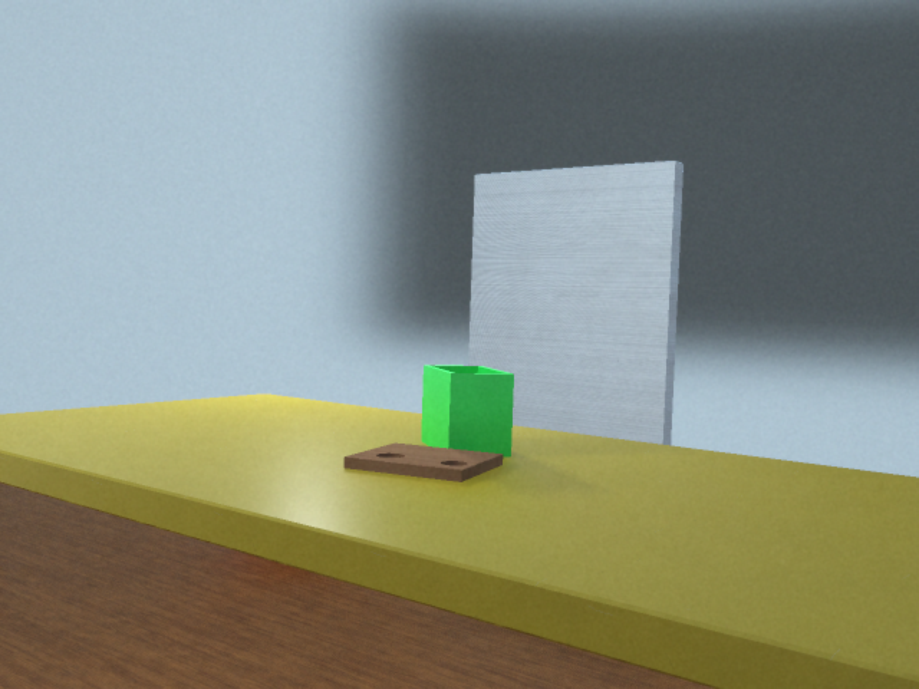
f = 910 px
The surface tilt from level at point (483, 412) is 90°.
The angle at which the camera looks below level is 3°.
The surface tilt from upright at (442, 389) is 0°.
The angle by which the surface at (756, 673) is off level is 90°.
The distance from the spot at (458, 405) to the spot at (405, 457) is 9 centimeters.
